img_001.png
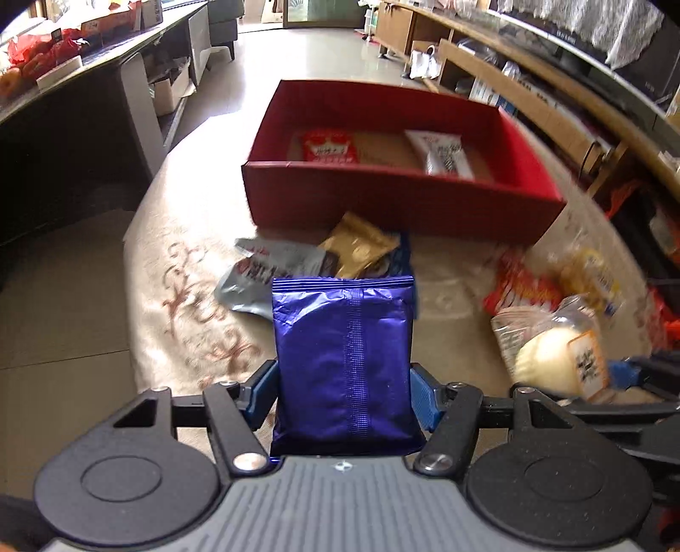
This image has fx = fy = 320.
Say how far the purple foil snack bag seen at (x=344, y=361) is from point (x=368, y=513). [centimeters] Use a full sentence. Measured point to point, the purple foil snack bag seen at (x=344, y=361) and point (x=368, y=513) are 9.8 centimetres apart.
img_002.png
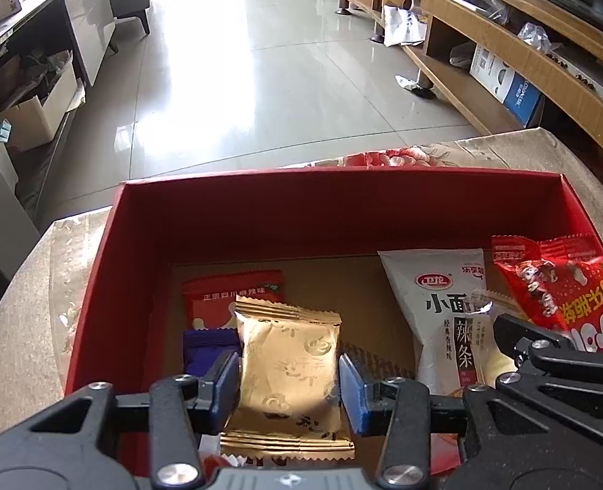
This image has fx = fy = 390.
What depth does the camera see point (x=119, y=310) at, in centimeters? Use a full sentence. The distance between the lens and point (x=119, y=310) is 17.7 centimetres.
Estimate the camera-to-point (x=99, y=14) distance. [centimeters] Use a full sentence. The distance between the lens and point (x=99, y=14) is 91.7 centimetres.
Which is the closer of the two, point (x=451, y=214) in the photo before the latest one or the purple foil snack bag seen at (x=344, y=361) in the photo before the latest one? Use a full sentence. Of the purple foil snack bag seen at (x=344, y=361) in the photo before the latest one and point (x=451, y=214) in the photo before the latest one, the one nearer the lens is the purple foil snack bag seen at (x=344, y=361) in the photo before the latest one.
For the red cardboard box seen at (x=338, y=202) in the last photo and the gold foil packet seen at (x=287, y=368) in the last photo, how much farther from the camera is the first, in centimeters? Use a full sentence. The red cardboard box seen at (x=338, y=202) in the last photo is more remote from the camera than the gold foil packet seen at (x=287, y=368) in the last photo by 7.8 centimetres.
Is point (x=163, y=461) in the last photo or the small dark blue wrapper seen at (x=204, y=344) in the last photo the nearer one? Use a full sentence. Out of point (x=163, y=461) in the last photo and the small dark blue wrapper seen at (x=204, y=344) in the last photo, closest to the camera is point (x=163, y=461) in the last photo.
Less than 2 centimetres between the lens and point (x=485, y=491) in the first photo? no
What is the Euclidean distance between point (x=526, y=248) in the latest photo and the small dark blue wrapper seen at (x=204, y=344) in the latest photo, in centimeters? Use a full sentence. The actual distance between point (x=526, y=248) in the latest photo and the small dark blue wrapper seen at (x=204, y=344) in the latest photo is close to 16.5 centimetres.
